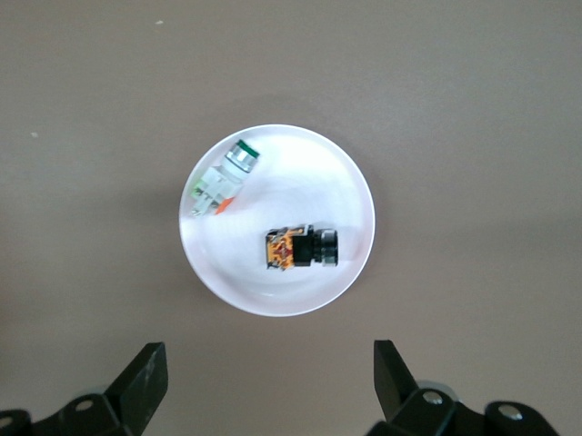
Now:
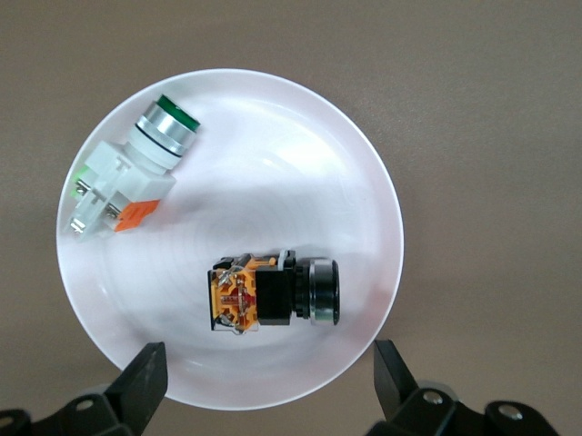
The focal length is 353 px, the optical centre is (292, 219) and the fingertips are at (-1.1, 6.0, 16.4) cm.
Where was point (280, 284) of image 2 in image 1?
[305, 243]
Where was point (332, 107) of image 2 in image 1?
[334, 145]
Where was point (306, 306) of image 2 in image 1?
[319, 255]
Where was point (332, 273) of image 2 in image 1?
[334, 237]
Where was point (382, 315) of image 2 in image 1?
[363, 261]
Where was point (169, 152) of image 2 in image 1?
[244, 170]
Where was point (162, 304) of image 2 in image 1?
[236, 257]
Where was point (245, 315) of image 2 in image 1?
[286, 260]
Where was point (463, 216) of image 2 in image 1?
[412, 204]
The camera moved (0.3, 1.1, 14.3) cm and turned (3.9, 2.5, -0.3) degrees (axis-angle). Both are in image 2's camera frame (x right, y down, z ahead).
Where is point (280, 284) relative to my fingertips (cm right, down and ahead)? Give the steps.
In image 1: (305, 243)
Lens distortion: small
Without the rotation = (305, 243) rotated by (-3.9, -2.5, 0.3) degrees = (289, 267)
Parallax in y = 267 - 284 = -17 px
Pixels from centre = 267 - 219 = 48 px
Depth = (focal length · move down - pixels from centre · move ahead) / parallax = (353 · 1.1 - 48 · 14.3) / (-17) = (388.3 - 686.4) / (-17) = -298.1 / (-17) = 17.5 cm
Right of the camera = (x - centre x) · depth / focal length = (280 - 292) · 17.5 / 353 = -0.6 cm
Down from the camera = (y - centre y) · depth / focal length = (284 - 219) · 17.5 / 353 = 3.2 cm
Offset = (right, down, depth) - fingertips = (-0.6, 3.2, 17.5) - (-1.1, 6.0, 16.4) = (0.5, -2.8, 1.1) cm
Would closing now pinch that exact spot? no
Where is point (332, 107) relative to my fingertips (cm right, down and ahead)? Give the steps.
In image 1: (334, 145)
Lens distortion: small
Without the rotation = (334, 145) rotated by (-3.9, -2.5, 0.3) degrees = (318, 170)
Parallax in y = 170 - 107 = 63 px
Pixels from centre = 170 - 219 = -49 px
Depth = (focal length · move down - pixels from centre · move ahead) / parallax = (353 · 1.1 - (-49) · 14.3) / 63 = (388.3 - (-700.7)) / 63 = 1089 / 63 = 17.3 cm
Right of the camera = (x - centre x) · depth / focal length = (332 - 292) · 17.3 / 353 = 2.0 cm
Down from the camera = (y - centre y) · depth / focal length = (107 - 219) · 17.3 / 353 = -5.5 cm
Offset = (right, down, depth) - fingertips = (2.0, -5.5, 17.3) - (-1.1, 6.0, 16.4) = (3.1, -11.5, 0.9) cm
Would closing now pinch that exact spot? no
